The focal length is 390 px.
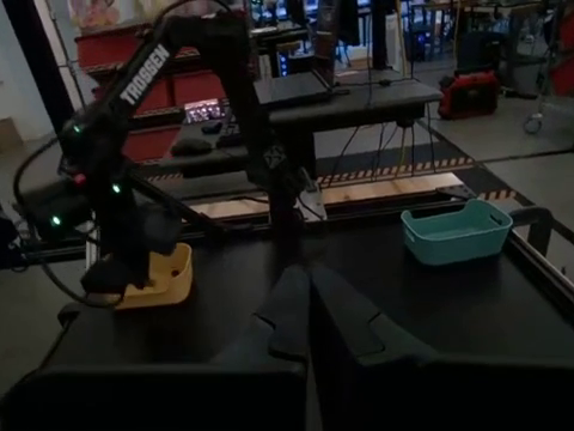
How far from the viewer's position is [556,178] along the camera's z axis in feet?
8.539

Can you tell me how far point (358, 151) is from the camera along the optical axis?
335.9 cm

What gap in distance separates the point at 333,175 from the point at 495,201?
1.108 m

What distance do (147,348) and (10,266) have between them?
468mm

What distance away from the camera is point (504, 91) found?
13.608 ft

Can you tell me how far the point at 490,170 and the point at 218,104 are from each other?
2.208 meters

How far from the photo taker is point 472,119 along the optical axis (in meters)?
3.775

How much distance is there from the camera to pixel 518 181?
8.628 feet

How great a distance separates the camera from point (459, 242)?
0.616 m

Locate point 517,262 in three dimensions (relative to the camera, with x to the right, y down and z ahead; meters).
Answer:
(0.359, 0.074, 0.629)

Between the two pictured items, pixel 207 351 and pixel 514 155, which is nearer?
pixel 207 351

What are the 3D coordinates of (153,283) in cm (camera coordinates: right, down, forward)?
(-21.9, 11.1, 62.1)

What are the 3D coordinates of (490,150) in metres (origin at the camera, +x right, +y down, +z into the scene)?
(1.579, -0.507, 3.120)

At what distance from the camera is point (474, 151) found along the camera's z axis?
3.136 metres

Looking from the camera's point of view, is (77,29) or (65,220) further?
(77,29)

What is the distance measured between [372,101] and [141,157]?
6.874 ft

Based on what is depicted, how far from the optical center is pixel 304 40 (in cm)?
340.0

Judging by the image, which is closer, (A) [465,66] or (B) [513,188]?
(B) [513,188]

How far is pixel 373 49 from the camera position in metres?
1.383

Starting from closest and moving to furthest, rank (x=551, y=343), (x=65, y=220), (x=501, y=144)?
1. (x=65, y=220)
2. (x=551, y=343)
3. (x=501, y=144)

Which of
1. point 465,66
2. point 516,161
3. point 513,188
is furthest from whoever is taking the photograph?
point 465,66

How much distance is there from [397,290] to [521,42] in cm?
444.4

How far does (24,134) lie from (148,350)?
19.147 ft
